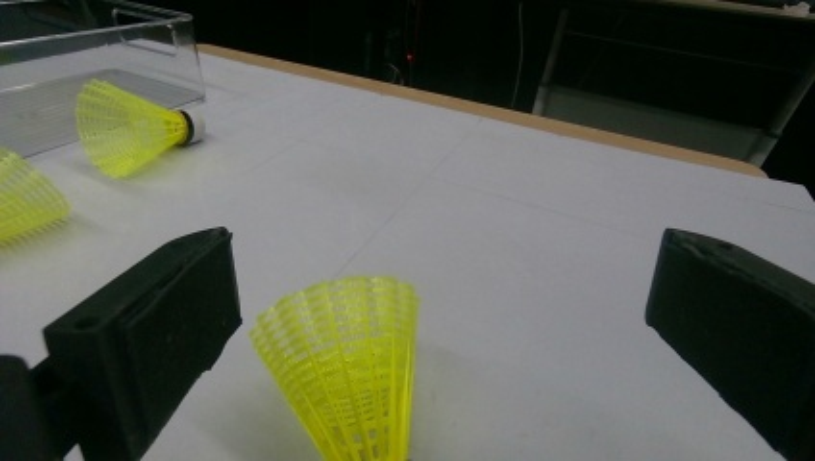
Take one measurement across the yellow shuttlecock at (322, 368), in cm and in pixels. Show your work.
Real span ≈ 4.8 cm
Opposite edges: (270, 368), (412, 368)
Span in pixels = 412 - 270 = 142 px
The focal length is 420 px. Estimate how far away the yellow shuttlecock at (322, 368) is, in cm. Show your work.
Distance from the camera = focal length · real span / span in pixels = 420 · 4.8 / 142 = 14.2 cm
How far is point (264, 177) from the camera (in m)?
0.304
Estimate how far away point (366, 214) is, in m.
0.275
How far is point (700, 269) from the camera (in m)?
0.077
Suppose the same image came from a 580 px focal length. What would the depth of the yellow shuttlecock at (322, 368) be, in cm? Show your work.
Distance from the camera = focal length · real span / span in pixels = 580 · 4.8 / 142 = 19.6 cm
